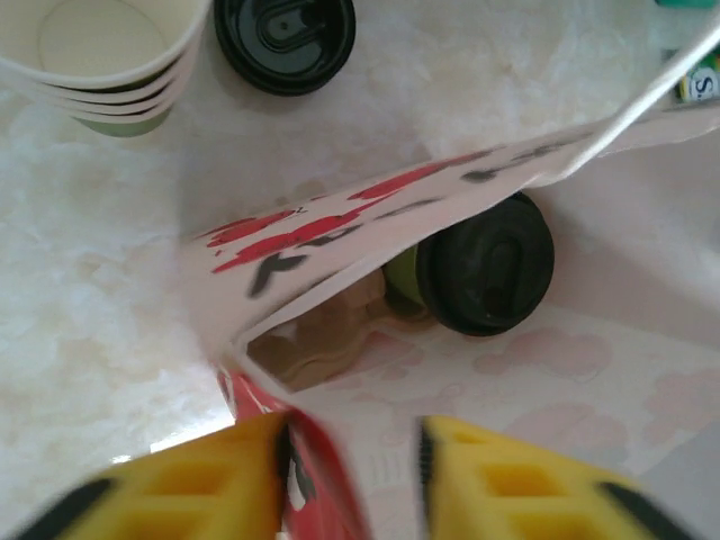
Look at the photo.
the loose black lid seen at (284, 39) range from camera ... 11.6 inches
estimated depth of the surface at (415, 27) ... 13.7 inches
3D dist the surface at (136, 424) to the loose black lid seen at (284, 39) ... 10.9 inches
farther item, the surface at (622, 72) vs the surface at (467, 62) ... The surface at (622, 72)
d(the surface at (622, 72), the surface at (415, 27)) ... 9.3 inches
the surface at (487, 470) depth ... 2.8 inches
